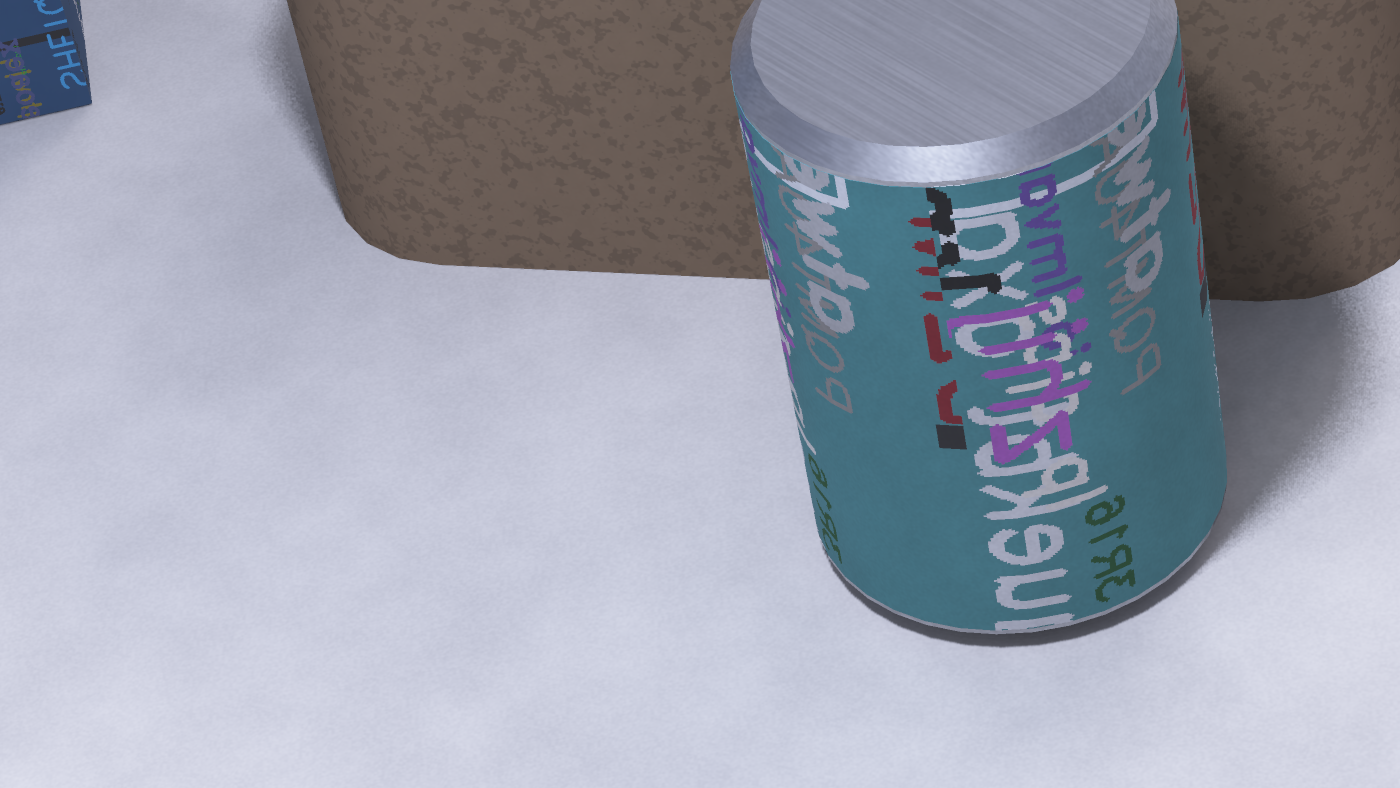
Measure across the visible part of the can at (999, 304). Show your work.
True size ~ 7.2 cm
Edge pixels: (779, 328), (1206, 282)
Size in pixels = sqrt((1206 - 779)**2 + (328 - 282)**2) = 429 px
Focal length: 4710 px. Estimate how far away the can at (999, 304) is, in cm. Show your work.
Distance from the camera = focal length * true size / size in pixels = 4710 * 7.2 / 429 = 79.0 cm
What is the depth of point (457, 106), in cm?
88.9
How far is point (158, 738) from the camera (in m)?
0.833
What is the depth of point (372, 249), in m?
0.926
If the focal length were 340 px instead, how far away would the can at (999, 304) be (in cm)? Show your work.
Distance from the camera = focal length * true size / size in pixels = 340 * 7.2 / 429 = 5.7 cm
